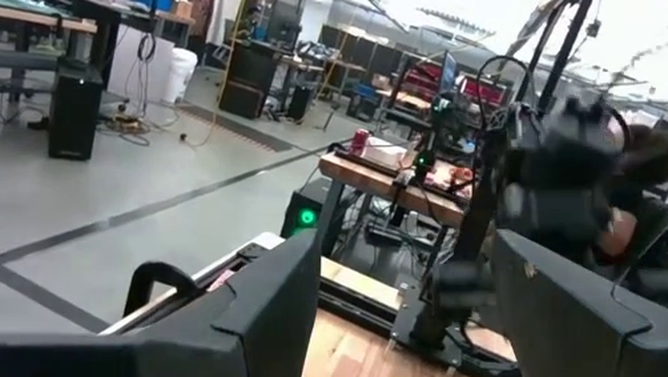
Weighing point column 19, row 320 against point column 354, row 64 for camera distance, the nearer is point column 19, row 320.
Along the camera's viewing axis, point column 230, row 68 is 5.70 metres out.
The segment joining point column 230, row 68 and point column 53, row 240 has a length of 3.89 metres.
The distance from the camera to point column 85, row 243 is 2.31 metres.
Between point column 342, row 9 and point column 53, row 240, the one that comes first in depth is point column 53, row 240.
